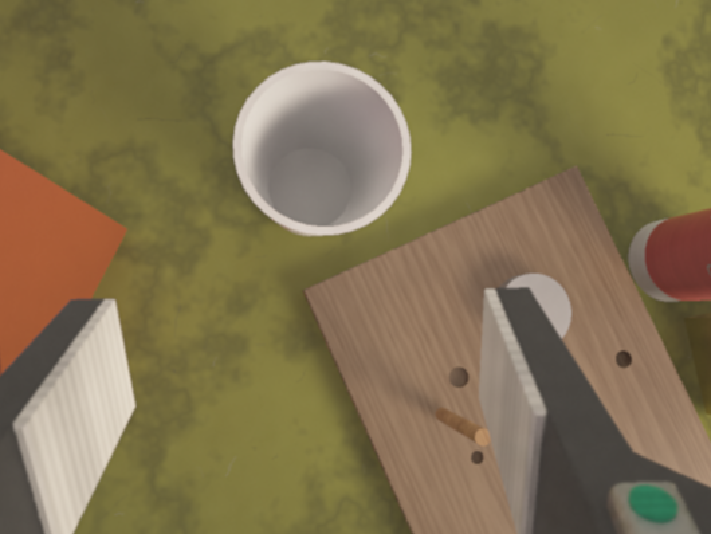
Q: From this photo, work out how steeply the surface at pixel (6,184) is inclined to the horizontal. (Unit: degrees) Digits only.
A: 90
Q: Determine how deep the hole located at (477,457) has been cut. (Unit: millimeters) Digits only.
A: 4
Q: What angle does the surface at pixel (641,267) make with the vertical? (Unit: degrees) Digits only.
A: 1
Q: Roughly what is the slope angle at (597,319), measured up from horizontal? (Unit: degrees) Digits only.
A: 0
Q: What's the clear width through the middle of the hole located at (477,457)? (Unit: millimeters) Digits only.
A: 6
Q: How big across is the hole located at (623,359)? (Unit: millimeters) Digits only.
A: 9
